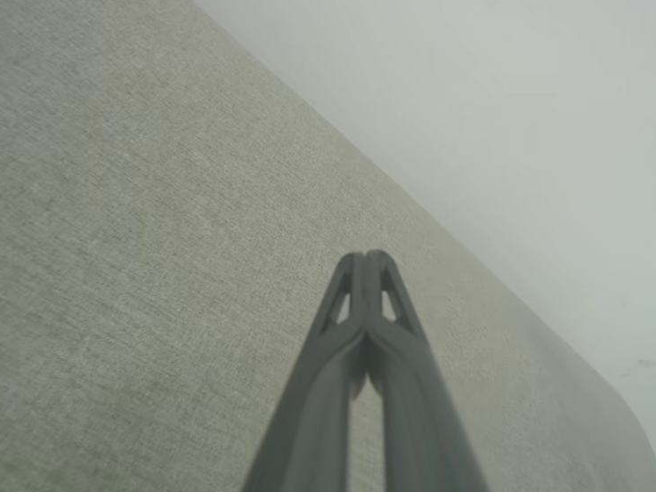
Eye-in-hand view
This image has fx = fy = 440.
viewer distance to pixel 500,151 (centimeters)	59.4
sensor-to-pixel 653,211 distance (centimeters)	60.4
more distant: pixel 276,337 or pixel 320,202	pixel 320,202
